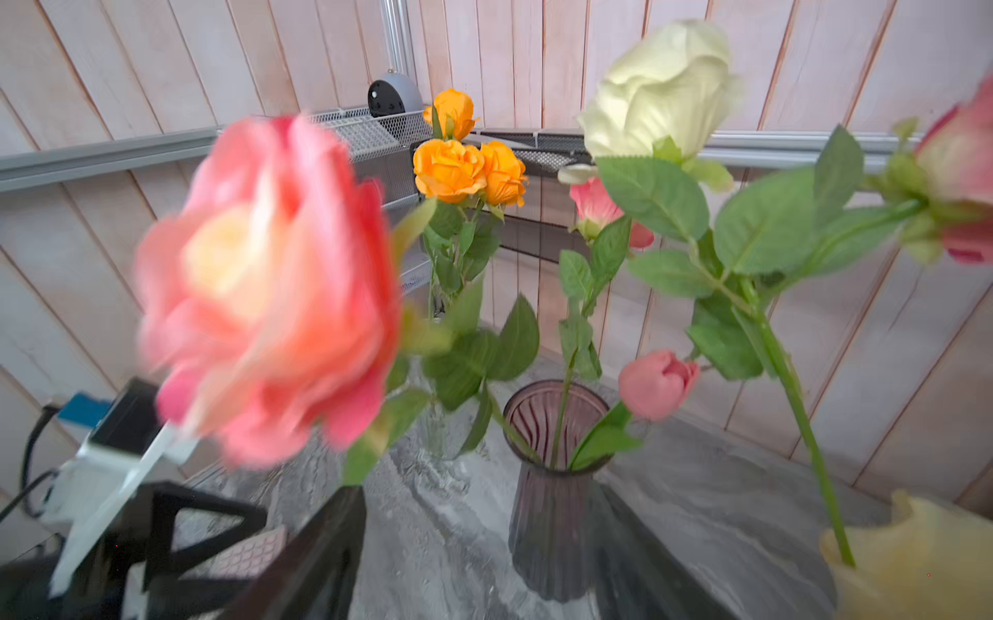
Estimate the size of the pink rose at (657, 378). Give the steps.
Actual size ~ 4.1 cm
Edges: (638, 415), (672, 351)
Apparent size = sqrt((672 - 638)**2 + (415 - 351)**2) = 72 px
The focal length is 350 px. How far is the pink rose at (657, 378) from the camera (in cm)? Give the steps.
Depth = focal length * actual size / apparent size = 350 * 4.1 / 72 = 19.9 cm
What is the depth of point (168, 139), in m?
0.446
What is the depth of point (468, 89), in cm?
65.9
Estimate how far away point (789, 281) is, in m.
0.166
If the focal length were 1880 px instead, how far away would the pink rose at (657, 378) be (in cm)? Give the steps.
Depth = focal length * actual size / apparent size = 1880 * 4.1 / 72 = 107.1 cm
